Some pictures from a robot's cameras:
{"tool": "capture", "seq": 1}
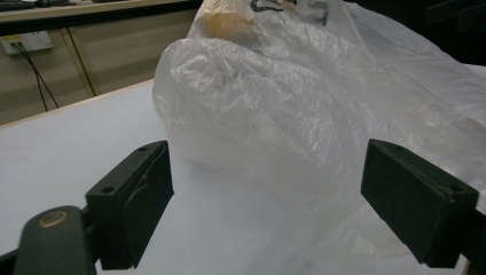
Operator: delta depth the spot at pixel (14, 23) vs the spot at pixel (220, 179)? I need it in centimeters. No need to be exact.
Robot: 57 cm
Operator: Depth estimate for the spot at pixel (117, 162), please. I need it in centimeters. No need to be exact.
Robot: 29 cm
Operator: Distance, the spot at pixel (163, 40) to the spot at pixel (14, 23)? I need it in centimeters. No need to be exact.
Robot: 95 cm
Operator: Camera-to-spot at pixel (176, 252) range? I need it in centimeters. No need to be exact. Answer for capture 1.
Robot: 19 cm
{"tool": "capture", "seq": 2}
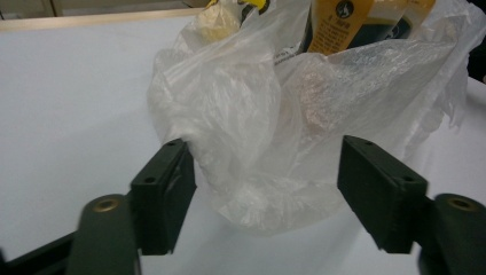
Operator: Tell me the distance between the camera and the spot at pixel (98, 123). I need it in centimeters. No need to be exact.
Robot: 19 cm
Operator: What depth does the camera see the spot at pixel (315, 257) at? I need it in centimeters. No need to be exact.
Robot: 16 cm
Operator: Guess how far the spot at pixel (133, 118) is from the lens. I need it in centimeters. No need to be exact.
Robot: 21 cm
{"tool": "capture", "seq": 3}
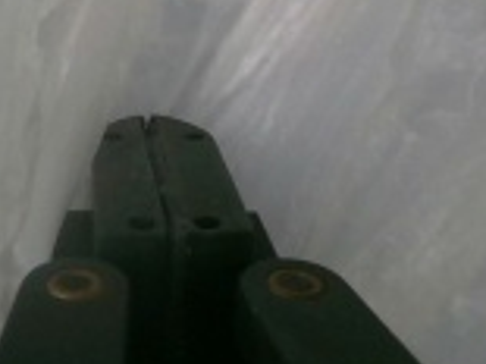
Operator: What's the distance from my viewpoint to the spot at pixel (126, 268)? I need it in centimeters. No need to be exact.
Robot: 8 cm
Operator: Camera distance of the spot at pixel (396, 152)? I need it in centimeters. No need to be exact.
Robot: 11 cm
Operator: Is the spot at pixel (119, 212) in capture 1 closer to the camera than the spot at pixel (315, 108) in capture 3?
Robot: Yes
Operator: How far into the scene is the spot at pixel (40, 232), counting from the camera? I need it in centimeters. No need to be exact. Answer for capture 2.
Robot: 13 cm
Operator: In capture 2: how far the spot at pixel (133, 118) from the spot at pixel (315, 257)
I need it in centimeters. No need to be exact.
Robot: 17 cm
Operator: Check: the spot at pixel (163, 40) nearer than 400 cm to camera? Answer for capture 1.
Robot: Yes
